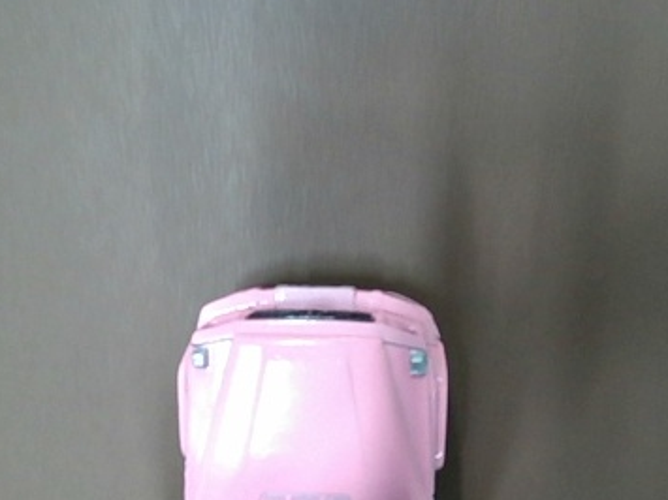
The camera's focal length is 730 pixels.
Input: Camera-to-point (392, 145) range, in millimetres? Reply in plain English.
Output: From the look of it, point (392, 145) is 146 millimetres from the camera.
Input: Camera-to-point (96, 83) range, in millimetres? Reply in plain English.
Output: From the look of it, point (96, 83) is 151 millimetres from the camera.
Input: Camera-to-point (0, 205) range, in millimetres? Reply in plain English.
Output: From the look of it, point (0, 205) is 155 millimetres from the camera.
Input: Camera-to-point (315, 339) range, in millimetres? Reply in plain English.
Output: From the look of it, point (315, 339) is 124 millimetres from the camera.
Input: Camera-to-point (473, 478) range, in millimetres? Reply in plain English.
Output: From the look of it, point (473, 478) is 153 millimetres from the camera.
Input: Camera-to-point (130, 341) range, in millimetres? Reply in plain English.
Output: From the look of it, point (130, 341) is 156 millimetres from the camera.
